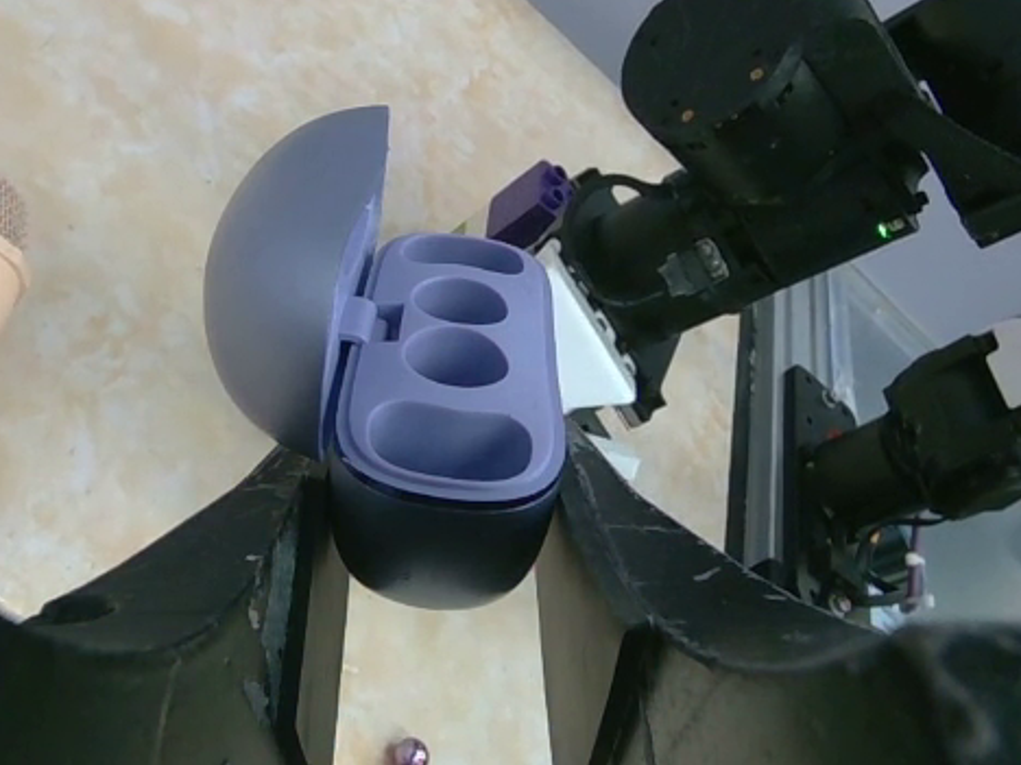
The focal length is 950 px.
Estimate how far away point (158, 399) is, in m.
0.353
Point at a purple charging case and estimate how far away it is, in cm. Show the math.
Position in the image: (380, 349)
Opposite edges: (264, 154), (537, 551)
Span in the image = sqrt((537 - 264)**2 + (551 - 154)**2) = 482 px
True span ~ 6.0 cm
Distance = focal length * true span / span in the image = 950 * 6.0 / 482 = 11.8 cm
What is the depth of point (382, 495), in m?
0.104
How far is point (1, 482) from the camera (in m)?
0.302
